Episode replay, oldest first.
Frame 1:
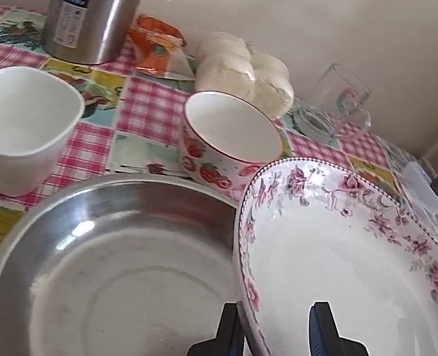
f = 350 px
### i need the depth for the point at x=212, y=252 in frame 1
0.262 meters

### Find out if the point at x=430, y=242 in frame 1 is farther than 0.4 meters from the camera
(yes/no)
No

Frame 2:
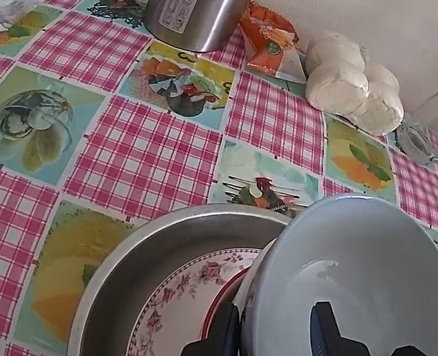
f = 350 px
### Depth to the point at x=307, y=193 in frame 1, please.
0.187 meters

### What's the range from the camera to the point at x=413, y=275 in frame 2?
0.145 meters

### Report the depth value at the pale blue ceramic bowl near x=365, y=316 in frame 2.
0.148 meters

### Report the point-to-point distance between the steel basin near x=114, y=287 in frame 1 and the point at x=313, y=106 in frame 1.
0.433 meters

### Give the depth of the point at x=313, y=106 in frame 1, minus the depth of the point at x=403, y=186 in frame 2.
0.109 meters

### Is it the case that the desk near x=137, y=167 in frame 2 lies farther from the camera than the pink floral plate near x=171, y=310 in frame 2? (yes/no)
Yes

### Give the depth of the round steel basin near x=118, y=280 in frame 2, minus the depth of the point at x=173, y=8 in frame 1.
-0.365 meters

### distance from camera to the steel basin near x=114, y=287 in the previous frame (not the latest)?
0.222 meters

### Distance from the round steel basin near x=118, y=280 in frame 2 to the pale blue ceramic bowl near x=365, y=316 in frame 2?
0.133 meters

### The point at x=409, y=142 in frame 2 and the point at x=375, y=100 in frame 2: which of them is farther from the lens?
The point at x=409, y=142 in frame 2

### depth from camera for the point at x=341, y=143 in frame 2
0.429 meters

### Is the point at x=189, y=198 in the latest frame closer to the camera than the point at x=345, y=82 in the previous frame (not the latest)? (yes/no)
Yes

